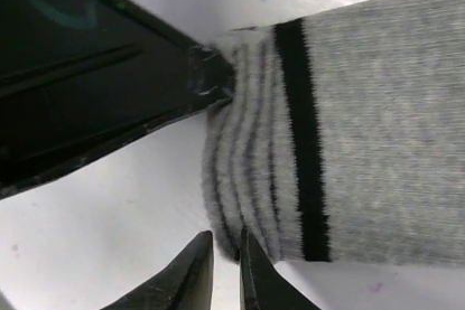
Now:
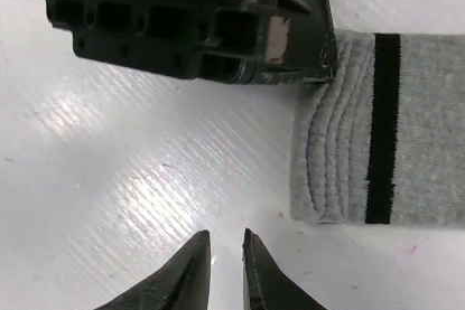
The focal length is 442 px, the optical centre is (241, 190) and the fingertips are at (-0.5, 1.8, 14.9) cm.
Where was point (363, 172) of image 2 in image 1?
[292, 202]
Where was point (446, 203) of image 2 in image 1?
[396, 237]
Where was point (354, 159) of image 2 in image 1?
[280, 187]
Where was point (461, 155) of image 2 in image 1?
[409, 170]
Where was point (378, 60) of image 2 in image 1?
[285, 60]
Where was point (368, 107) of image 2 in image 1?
[285, 122]
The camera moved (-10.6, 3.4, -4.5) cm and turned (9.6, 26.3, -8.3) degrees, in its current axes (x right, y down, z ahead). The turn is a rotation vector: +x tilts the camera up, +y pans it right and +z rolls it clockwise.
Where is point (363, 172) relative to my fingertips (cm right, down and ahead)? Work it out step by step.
Match in image 1: (292, 202)
Lens distortion: small
Without the rotation = (292, 202) rotated by (-9.6, -26.3, 8.3) degrees = (73, 273)
Shift in x = 73 − 363 = -290 px
Pixels from centre = 73 − 241 = -168 px
Depth = (focal length × move right − pixels from centre × move ahead) ÷ shift = (442 × (-10.6) − (-168) × (-4.5)) ÷ (-290) = (-4685.2 − 756) ÷ (-290) = -5441.2 ÷ (-290) = 18.8 cm
Right of the camera = (x − centre x) × depth ÷ focal length = (363 − 241) × 18.8 ÷ 442 = 5.2 cm
Down from the camera = (y − centre y) × depth ÷ focal length = (172 − 190) × 18.8 ÷ 442 = -0.8 cm
Offset = (right, down, depth) − fingertips = (5.2, -0.8, 18.8) − (-0.5, 1.8, 14.9) = (5.7, -2.6, 3.9) cm
Between the fingers? no
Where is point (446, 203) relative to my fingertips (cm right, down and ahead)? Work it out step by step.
Match in image 1: (396, 237)
Lens distortion: small
Without the rotation = (396, 237) rotated by (-9.6, -26.3, 8.3) degrees = (175, 318)
Shift in x = 175 − 446 = -271 px
Pixels from centre = 175 − 241 = -66 px
Depth = (focal length × move right − pixels from centre × move ahead) ÷ shift = (442 × (-10.6) − (-66) × (-4.5)) ÷ (-271) = (-4685.2 − 297) ÷ (-271) = -4982.2 ÷ (-271) = 18.4 cm
Right of the camera = (x − centre x) × depth ÷ focal length = (446 − 241) × 18.4 ÷ 442 = 8.5 cm
Down from the camera = (y − centre y) × depth ÷ focal length = (203 − 190) × 18.4 ÷ 442 = 0.5 cm
Offset = (right, down, depth) − fingertips = (8.5, 0.5, 18.4) − (-0.5, 1.8, 14.9) = (9.0, -1.3, 3.5) cm
Between the fingers? no
